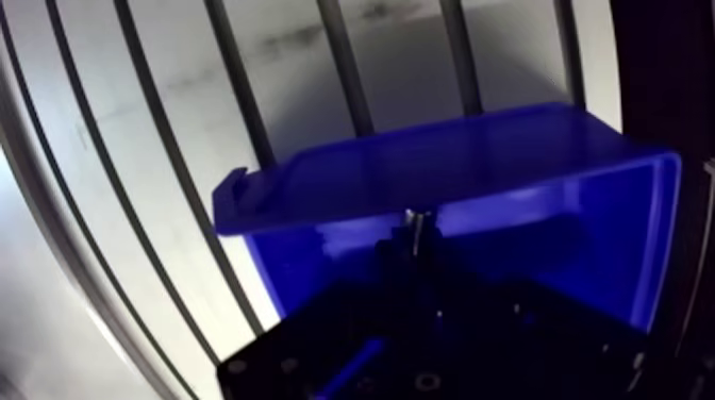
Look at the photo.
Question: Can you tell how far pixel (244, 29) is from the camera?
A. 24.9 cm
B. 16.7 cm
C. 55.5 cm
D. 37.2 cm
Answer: B.

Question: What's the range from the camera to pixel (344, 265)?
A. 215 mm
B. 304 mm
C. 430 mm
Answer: A.

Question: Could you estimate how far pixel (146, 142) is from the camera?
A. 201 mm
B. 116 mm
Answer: A.

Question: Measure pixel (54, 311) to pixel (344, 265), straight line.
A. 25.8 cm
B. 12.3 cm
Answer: A.

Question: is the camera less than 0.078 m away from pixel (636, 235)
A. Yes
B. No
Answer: B.

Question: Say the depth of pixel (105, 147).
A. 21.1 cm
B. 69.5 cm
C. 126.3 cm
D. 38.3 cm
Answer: A.

